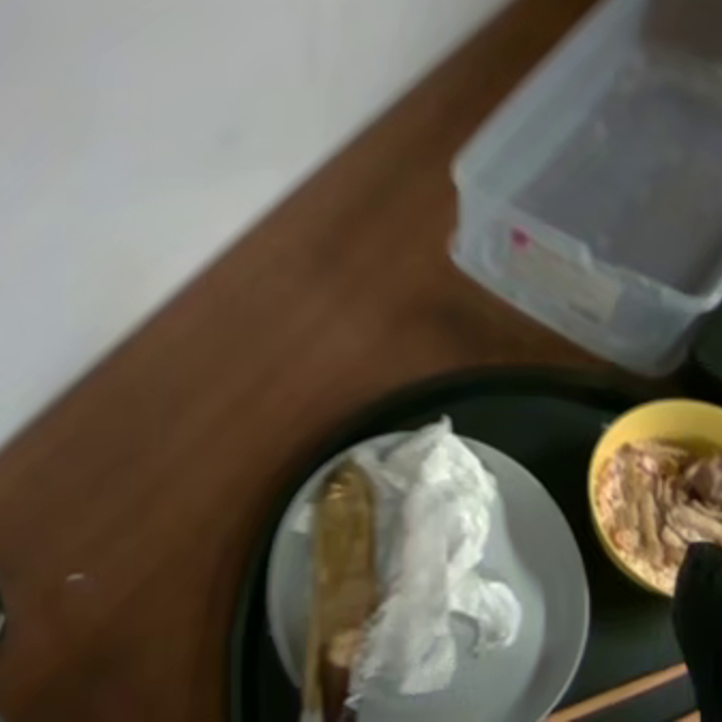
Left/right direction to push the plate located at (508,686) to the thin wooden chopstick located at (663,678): right.
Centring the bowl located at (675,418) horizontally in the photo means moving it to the left.
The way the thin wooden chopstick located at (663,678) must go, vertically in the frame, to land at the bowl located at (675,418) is up.
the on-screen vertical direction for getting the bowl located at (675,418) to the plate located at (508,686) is down
